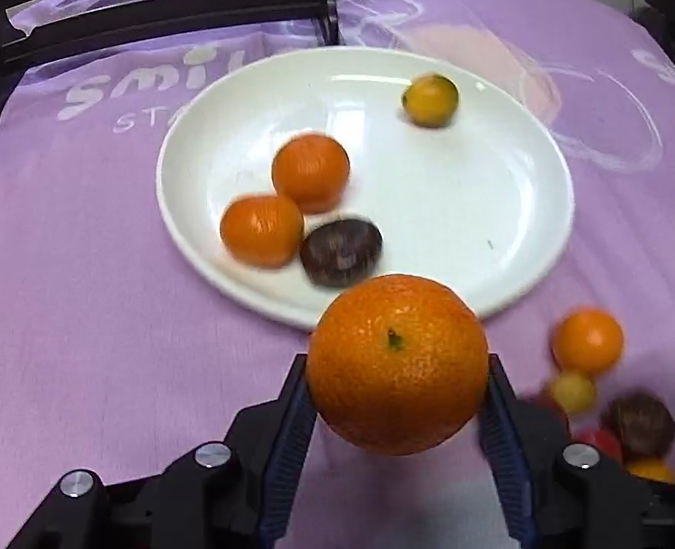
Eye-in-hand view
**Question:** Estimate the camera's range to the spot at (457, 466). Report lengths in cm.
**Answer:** approximately 19.6 centimeters

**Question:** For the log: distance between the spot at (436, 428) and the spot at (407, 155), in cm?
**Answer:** approximately 24.4 centimeters

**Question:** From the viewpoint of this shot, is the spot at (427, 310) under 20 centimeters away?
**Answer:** yes

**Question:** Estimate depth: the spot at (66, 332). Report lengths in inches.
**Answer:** approximately 8.9 inches

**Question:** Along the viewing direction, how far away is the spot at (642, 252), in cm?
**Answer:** approximately 26.7 centimeters

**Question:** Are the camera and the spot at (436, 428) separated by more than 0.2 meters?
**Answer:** no

